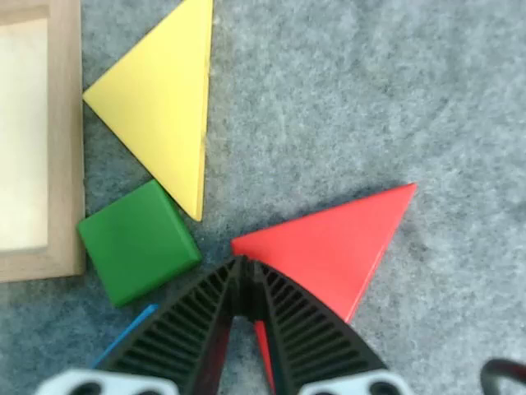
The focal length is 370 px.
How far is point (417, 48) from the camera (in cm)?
14.5
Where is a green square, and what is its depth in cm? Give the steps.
Pixel: (139, 240)
Edge pixels: (94, 266), (180, 218)
Size in pixels = √((180 - 94)² + (266 - 218)²) = 98 px
True size ≈ 3.5 cm
Depth = focal length · true size / size in pixels = 370 · 3.5 / 98 = 13.2 cm
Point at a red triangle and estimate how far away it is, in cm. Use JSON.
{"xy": [337, 242], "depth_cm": 12.7}
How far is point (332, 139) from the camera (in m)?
0.14
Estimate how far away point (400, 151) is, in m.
0.14
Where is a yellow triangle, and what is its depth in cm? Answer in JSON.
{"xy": [160, 102], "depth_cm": 14.2}
